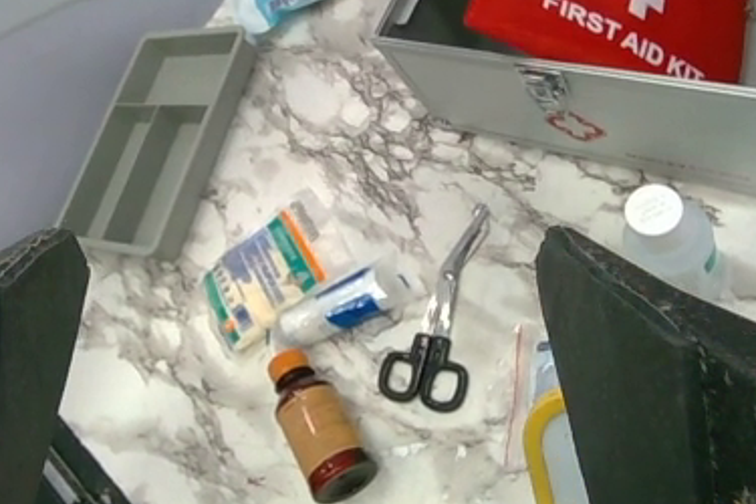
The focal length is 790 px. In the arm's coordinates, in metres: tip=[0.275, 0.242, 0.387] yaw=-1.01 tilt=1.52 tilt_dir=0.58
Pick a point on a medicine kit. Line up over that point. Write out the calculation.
Medicine kit: at (654, 109)
Where the gripper would land: (537, 442)
Offset right in the image ≈ 0.061 m
Offset up in the image ≈ 0.204 m
Image right, in the arm's axes = (cos(yaw), sin(yaw)) = (cos(-1.01), sin(-1.01)) = (0.532, -0.847)
Image up, in the arm's axes = (-sin(yaw), cos(yaw)) = (0.847, 0.532)
Move = offset right × image right + offset up × image up = 0.061 × (0.532, -0.847) + 0.204 × (0.847, 0.532) = (0.205, 0.057) m
New position = tip + move = (0.275, 0.242) + (0.205, 0.057) = (0.480, 0.299) m
Length of the move = √(0.205² + 0.057²) = 0.213 m
Lined up to begin with (within 0.02 m)? 0.213 ≥ 0.02, so no
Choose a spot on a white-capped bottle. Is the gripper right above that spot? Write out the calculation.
White-capped bottle: at (672, 230)
Where the gripper would land: (537, 442)
Offset right in the image ≈ 0.052 m
Offset up in the image ≈ 0.126 m
Image right, in the arm's axes = (cos(yaw), sin(yaw)) = (cos(-1.01), sin(-1.01)) = (0.532, -0.847)
Image up, in the arm's axes = (-sin(yaw), cos(yaw)) = (0.847, 0.532)
Move = offset right × image right + offset up × image up = 0.052 × (0.532, -0.847) + 0.126 × (0.847, 0.532) = (0.134, 0.023) m
New position = tip + move = (0.275, 0.242) + (0.134, 0.023) = (0.409, 0.265) m
Length of the move = √(0.134² + 0.023²) = 0.136 m
Lined up (within 0.02 m)? 0.136 ≥ 0.02, so no
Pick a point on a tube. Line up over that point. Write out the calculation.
Tube: at (339, 305)
Where the gripper would land: (537, 442)
Offset right in the image ≈ -0.174 m
Offset up in the image ≈ 0.168 m
Image right, in the arm's axes = (cos(yaw), sin(yaw)) = (cos(-1.01), sin(-1.01)) = (0.532, -0.847)
Image up, in the arm's axes = (-sin(yaw), cos(yaw)) = (0.847, 0.532)
Move = offset right × image right + offset up × image up = -0.174 × (0.532, -0.847) + 0.168 × (0.847, 0.532) = (0.050, 0.237) m
New position = tip + move = (0.275, 0.242) + (0.050, 0.237) = (0.325, 0.479) m
Length of the move = √(0.050² + 0.237²) = 0.242 m
Lined up to begin with (within 0.02 m)? 0.242 ≥ 0.02, so no
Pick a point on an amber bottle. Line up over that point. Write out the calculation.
Amber bottle: at (321, 426)
Where the gripper would land: (537, 442)
Offset right in the image ≈ -0.185 m
Offset up in the image ≈ 0.084 m
Image right, in the arm's axes = (cos(yaw), sin(yaw)) = (cos(-1.01), sin(-1.01)) = (0.532, -0.847)
Image up, in the arm's axes = (-sin(yaw), cos(yaw)) = (0.847, 0.532)
Move = offset right × image right + offset up × image up = -0.185 × (0.532, -0.847) + 0.084 × (0.847, 0.532) = (-0.027, 0.201) m
New position = tip + move = (0.275, 0.242) + (-0.027, 0.201) = (0.248, 0.443) m
Length of the move = √((-0.027)² + 0.201²) = 0.203 m
Lined up to begin with (within 0.02 m)? 0.203 ≥ 0.02, so no
